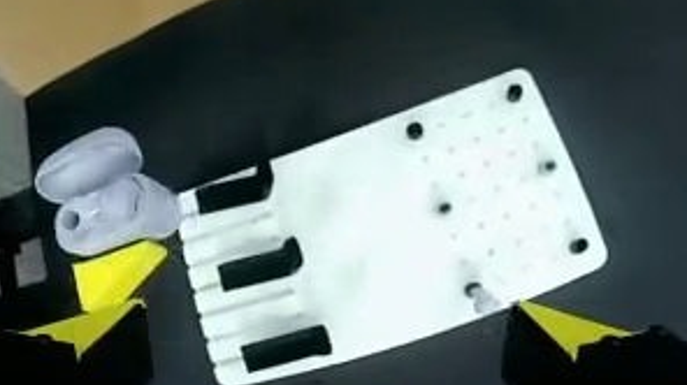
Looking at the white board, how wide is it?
160 mm

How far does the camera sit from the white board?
345 mm

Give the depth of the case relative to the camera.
177 mm

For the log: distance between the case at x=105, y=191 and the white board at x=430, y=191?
229 mm

